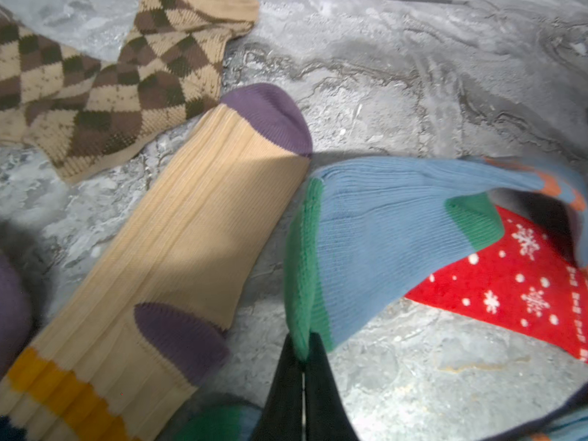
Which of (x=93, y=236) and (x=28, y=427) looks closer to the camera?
(x=28, y=427)

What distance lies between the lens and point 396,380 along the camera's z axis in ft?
0.468

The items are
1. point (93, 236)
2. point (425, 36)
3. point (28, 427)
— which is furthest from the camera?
point (425, 36)

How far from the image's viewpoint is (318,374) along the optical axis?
0.239 ft

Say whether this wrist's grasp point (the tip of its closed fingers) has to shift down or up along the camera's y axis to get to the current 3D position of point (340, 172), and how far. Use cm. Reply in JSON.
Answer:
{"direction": "up", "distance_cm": 7.4}

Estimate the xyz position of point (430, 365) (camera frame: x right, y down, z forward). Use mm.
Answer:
(82, 81, 147)

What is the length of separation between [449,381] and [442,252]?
0.236 ft

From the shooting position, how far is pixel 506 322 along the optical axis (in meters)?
0.158

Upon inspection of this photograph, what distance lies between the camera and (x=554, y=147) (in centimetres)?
20.6

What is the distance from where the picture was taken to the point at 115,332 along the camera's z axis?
0.127 meters

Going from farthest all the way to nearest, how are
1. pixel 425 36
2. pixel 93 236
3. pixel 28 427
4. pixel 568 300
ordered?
pixel 425 36 > pixel 568 300 > pixel 93 236 > pixel 28 427

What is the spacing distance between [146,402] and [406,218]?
0.555ft

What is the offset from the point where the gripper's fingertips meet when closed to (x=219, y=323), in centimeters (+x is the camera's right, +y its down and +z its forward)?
(-4.5, 0.5, 4.0)

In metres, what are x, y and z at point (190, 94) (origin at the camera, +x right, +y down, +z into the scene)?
(-0.062, -0.072, 0.150)

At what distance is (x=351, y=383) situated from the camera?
0.457 feet

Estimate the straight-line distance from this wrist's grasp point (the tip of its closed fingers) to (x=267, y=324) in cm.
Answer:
4.8

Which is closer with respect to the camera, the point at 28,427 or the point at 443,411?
the point at 28,427

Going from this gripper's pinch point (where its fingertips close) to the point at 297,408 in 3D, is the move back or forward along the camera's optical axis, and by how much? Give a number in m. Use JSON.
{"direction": "back", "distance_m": 0.033}

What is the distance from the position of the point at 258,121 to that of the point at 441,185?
133mm

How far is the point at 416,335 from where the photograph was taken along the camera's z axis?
15.0cm

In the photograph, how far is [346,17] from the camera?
0.696ft

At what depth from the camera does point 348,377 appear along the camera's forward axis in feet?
0.459

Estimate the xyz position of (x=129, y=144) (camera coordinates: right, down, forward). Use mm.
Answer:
(-89, -39, 137)

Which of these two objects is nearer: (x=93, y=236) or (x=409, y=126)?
(x=93, y=236)

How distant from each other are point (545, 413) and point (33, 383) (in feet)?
0.896

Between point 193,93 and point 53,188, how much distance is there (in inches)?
3.61

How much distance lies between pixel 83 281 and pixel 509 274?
0.257m
